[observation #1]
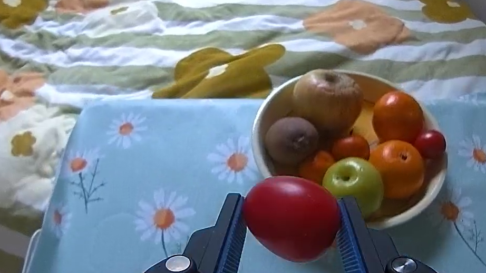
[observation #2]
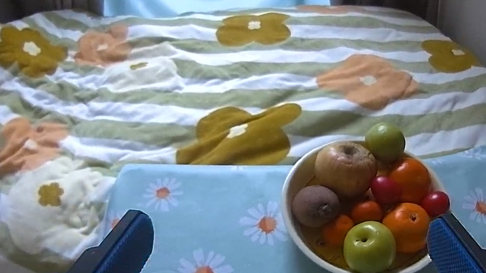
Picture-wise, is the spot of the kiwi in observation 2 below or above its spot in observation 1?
below

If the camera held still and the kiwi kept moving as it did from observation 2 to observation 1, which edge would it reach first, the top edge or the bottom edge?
the top edge

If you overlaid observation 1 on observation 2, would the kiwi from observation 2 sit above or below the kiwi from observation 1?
below

